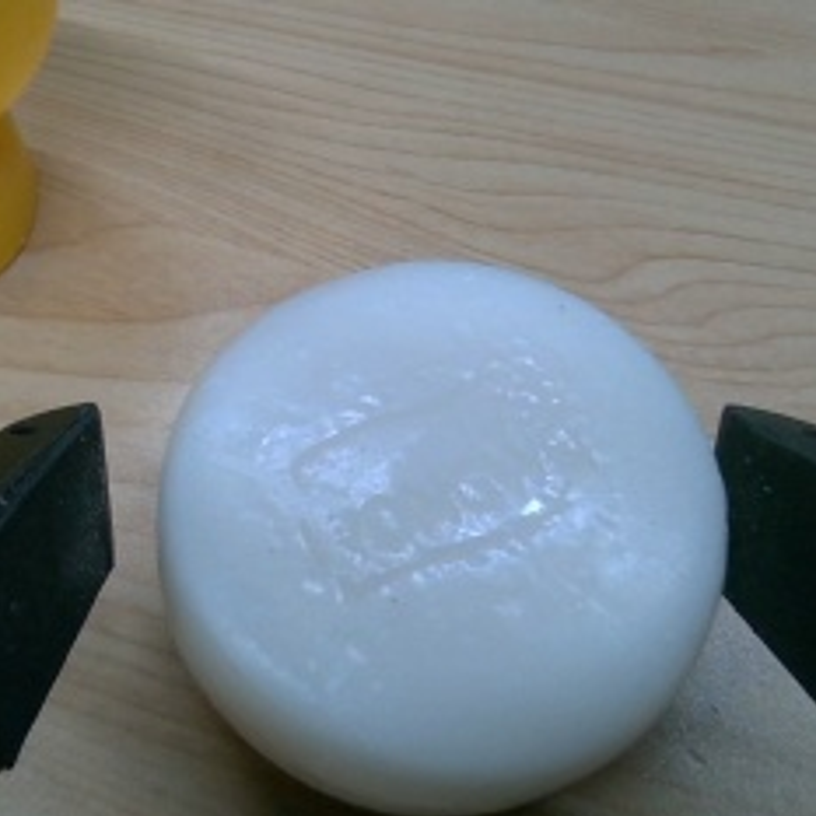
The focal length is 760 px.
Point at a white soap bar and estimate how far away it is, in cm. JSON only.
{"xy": [443, 516], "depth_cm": 8.1}
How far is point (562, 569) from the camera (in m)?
0.078
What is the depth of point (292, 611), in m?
0.076
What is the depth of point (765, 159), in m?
0.157
